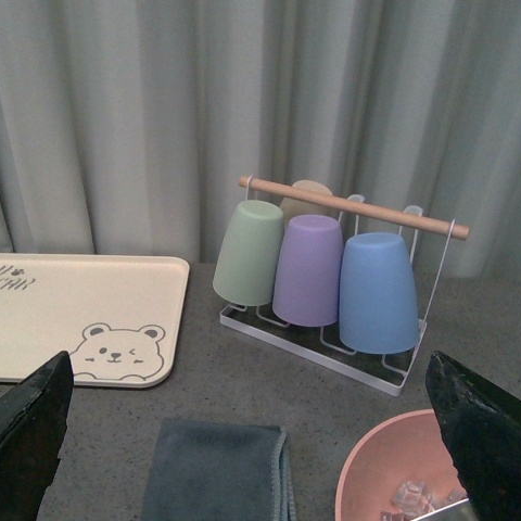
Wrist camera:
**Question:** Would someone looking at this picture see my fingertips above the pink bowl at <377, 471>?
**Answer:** Yes.

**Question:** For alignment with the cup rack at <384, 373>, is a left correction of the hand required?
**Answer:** No.

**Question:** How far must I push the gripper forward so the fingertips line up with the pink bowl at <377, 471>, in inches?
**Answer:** The pink bowl at <377, 471>: 4.5in.

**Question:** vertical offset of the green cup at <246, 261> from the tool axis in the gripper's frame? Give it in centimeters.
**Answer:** Move the gripper 16.6cm down.

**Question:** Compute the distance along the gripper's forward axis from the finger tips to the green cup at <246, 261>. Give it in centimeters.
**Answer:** Around 34.3cm to go.

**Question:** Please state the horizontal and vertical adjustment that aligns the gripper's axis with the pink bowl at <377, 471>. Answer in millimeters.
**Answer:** You'd move 113mm to the right and 210mm down.

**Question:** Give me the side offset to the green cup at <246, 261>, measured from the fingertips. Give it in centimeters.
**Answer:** 3.6cm to the right or so.

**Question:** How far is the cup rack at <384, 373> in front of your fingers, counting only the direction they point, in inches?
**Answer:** Approx. 10.6in.

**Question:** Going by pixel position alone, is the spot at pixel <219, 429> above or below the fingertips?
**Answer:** In the image, the spot at pixel <219, 429> is below the fingertips.

